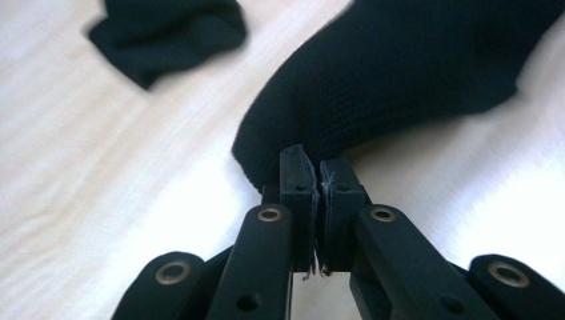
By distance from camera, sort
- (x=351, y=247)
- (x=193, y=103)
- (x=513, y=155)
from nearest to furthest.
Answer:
(x=351, y=247)
(x=513, y=155)
(x=193, y=103)

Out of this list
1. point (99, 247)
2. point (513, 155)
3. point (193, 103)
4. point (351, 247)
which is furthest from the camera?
point (193, 103)

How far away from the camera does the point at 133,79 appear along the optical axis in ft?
0.655

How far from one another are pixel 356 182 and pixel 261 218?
0.029m

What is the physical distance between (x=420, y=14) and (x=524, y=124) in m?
0.084

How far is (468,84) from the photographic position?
128mm

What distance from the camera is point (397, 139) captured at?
5.99 inches

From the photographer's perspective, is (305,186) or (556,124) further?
(556,124)

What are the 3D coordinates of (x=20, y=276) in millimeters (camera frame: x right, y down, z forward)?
(-150, 67, 165)

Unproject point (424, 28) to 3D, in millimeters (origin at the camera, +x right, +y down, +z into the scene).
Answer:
(54, -50, 110)

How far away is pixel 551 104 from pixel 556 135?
0.017 metres

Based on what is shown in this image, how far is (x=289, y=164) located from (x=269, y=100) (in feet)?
0.108

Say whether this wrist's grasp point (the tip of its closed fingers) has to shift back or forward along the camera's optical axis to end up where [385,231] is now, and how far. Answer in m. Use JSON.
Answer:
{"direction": "back", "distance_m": 0.046}

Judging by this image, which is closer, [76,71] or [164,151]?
[164,151]

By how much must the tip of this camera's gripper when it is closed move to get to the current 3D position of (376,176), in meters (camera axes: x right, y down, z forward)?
(0.038, 0.001, 0.033)

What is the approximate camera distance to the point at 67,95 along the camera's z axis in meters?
0.217

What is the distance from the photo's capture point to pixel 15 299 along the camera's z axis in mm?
160

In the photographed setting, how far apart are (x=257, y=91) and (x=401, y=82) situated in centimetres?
9.5

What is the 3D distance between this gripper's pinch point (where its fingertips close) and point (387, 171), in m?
0.055

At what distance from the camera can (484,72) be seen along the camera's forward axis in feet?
0.441

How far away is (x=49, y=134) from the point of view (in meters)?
0.205

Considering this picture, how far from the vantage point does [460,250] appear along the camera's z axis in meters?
0.127

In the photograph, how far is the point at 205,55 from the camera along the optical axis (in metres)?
0.195

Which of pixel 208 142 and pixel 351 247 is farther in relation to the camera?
pixel 208 142

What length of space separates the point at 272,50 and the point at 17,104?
0.204 meters

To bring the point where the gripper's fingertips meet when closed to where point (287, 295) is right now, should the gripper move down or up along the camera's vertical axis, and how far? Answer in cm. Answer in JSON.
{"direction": "down", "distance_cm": 1.7}

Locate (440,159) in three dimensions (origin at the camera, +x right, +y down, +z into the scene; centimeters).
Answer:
(7.9, -0.1, 14.3)
